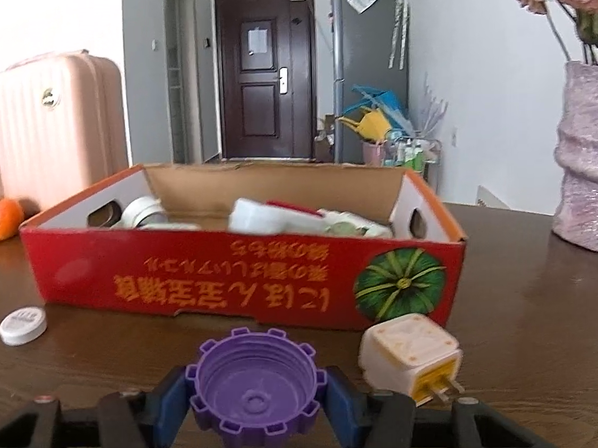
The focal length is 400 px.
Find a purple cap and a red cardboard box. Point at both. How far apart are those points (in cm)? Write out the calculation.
Purple cap: at (256, 386), depth: about 13.9 cm
Red cardboard box: at (336, 283), depth: about 24.4 cm
Difference in the image plane: about 6.2 cm
Depth difference = 24.4 - 13.9 = 10.5 cm
Straight-line distance = sqrt(difference in the image plane^2 + depth difference^2) = sqrt(6.2^2 + 10.5^2) = 12.2 cm
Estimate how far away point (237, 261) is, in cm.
24.9
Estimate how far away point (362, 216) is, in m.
0.444
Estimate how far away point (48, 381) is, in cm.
22.2
